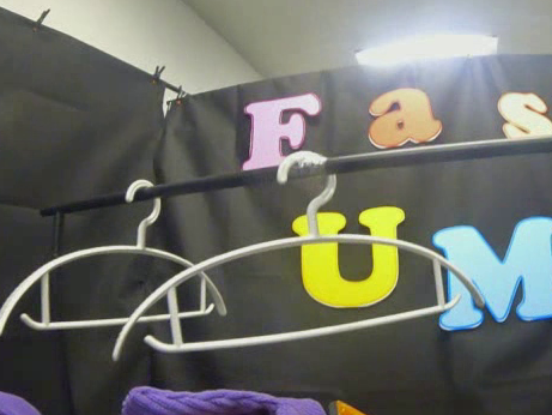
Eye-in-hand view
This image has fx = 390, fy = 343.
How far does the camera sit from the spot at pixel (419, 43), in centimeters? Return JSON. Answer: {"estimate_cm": 258.2}
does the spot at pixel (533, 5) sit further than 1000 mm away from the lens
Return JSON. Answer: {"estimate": true}
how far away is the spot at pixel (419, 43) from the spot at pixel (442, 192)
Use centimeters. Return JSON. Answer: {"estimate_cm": 217.3}
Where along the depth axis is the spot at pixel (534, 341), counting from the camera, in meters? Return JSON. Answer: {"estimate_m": 0.749}
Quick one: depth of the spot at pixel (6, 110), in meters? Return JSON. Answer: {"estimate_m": 0.860}
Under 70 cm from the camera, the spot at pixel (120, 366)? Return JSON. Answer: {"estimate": false}
